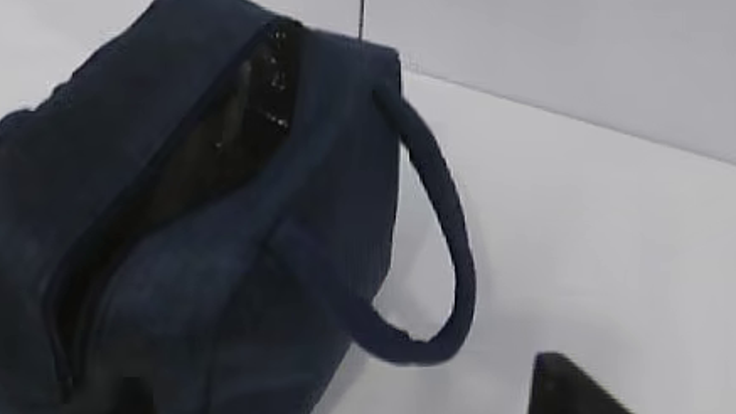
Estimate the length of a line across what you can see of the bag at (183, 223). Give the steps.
True size ~ 18.4 cm
Opposite edges: (71, 78), (317, 397)
Apparent size = sqrt((317 - 71)**2 + (397 - 78)**2) = 403 px
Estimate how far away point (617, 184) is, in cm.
60.9
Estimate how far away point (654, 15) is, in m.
0.58
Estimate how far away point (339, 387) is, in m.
0.47
